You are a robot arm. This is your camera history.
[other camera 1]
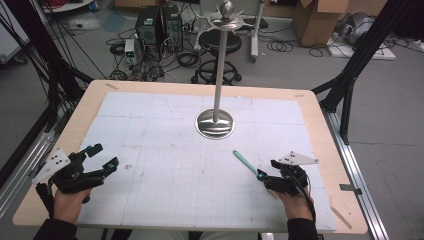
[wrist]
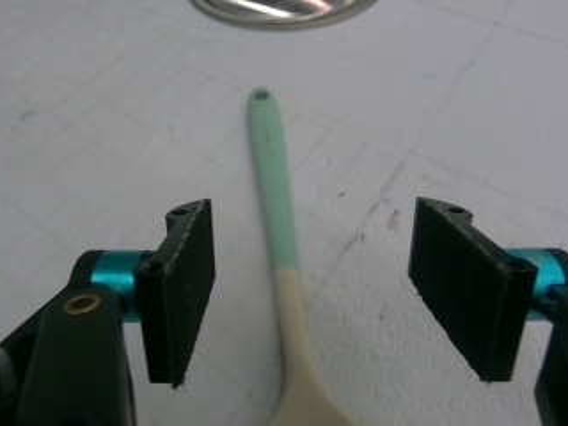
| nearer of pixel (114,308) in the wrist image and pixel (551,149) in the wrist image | Pixel (114,308) in the wrist image. |
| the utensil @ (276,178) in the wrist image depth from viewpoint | 17.7 cm. |
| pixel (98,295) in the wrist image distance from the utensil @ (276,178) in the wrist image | 11.9 cm. |
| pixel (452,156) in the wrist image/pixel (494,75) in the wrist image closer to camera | Pixel (452,156) in the wrist image. |
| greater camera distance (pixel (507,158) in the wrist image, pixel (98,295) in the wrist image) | Pixel (507,158) in the wrist image. |
